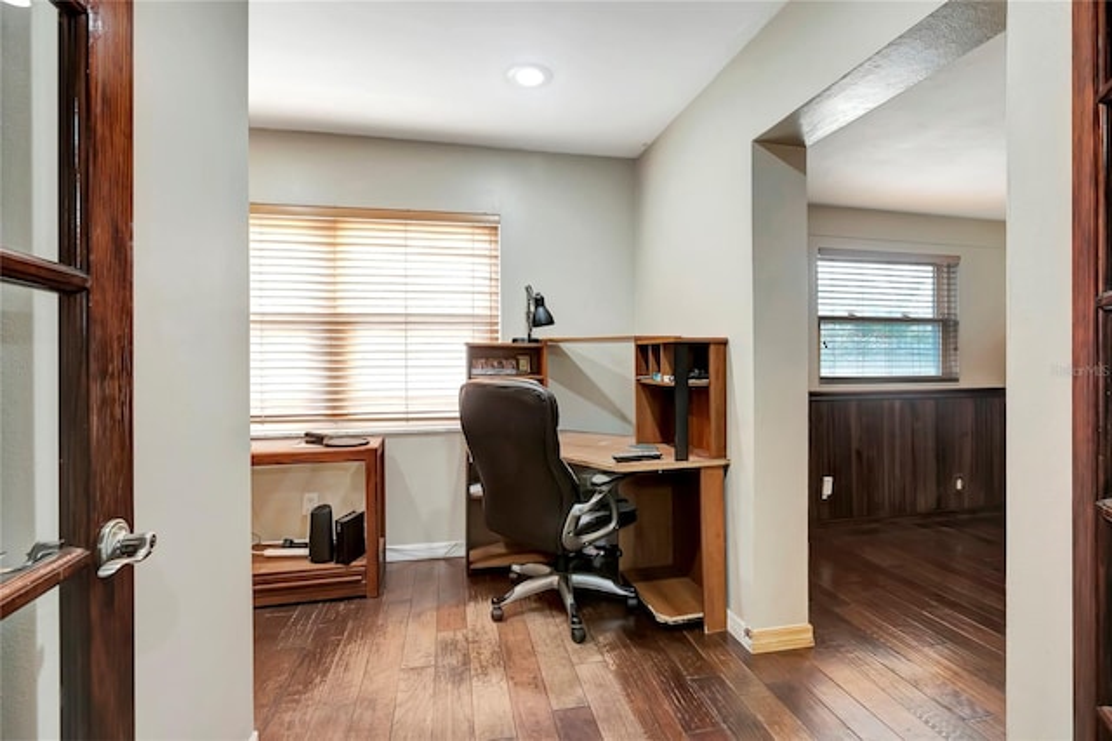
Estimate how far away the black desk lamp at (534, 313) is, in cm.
309.6
